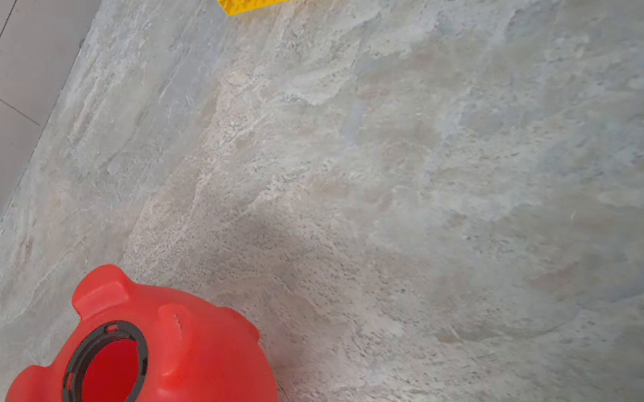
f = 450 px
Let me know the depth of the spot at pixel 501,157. It's 9.4 inches away.
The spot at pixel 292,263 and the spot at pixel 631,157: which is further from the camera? the spot at pixel 292,263
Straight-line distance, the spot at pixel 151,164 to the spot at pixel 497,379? My estimate is 10.6 inches.
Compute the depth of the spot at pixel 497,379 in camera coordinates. The spot at pixel 497,379 sits about 7.8 inches away.
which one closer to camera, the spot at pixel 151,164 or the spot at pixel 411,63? the spot at pixel 411,63
